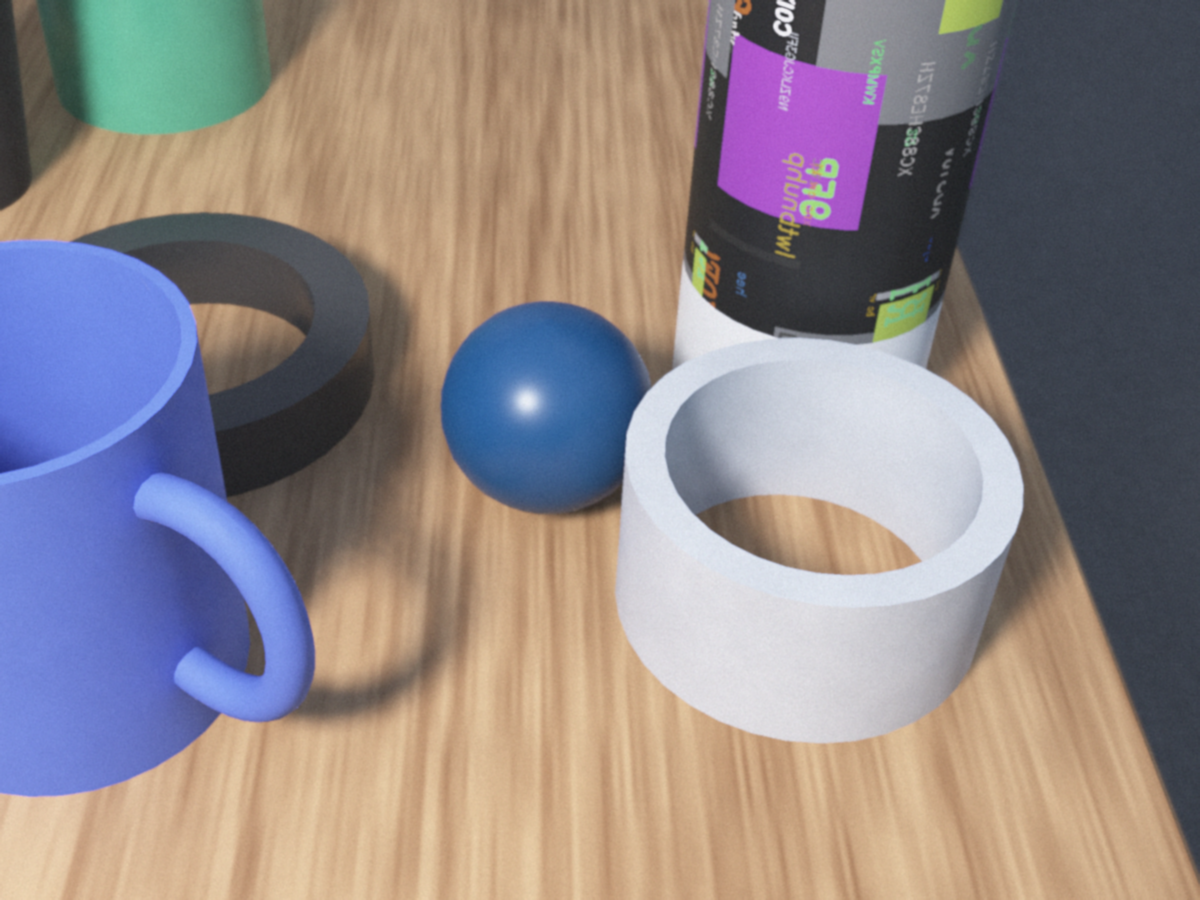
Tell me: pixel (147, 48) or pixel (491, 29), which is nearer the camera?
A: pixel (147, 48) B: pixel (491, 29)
A
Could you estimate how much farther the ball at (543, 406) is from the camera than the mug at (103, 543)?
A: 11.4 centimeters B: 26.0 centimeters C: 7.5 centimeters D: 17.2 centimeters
C
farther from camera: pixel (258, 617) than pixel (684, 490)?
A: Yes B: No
B
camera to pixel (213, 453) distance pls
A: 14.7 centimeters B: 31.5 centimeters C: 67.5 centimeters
B
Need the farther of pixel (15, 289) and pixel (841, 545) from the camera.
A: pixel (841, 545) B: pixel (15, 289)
A
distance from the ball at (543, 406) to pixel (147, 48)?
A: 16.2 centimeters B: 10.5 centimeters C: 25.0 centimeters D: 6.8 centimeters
C
